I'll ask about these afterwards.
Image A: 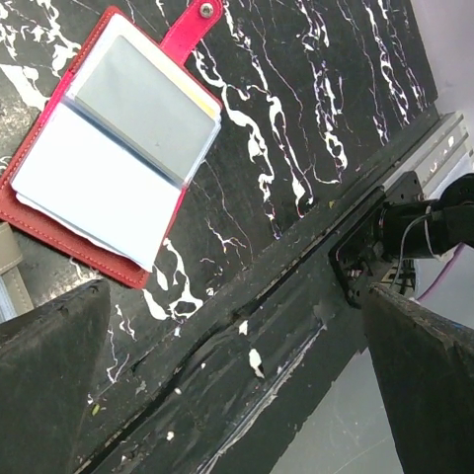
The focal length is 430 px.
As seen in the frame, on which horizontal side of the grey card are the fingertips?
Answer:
right
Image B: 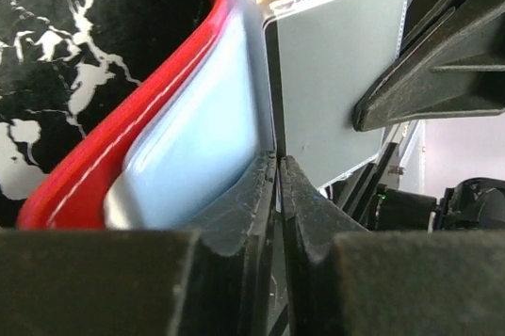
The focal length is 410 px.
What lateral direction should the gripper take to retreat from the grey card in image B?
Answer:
left
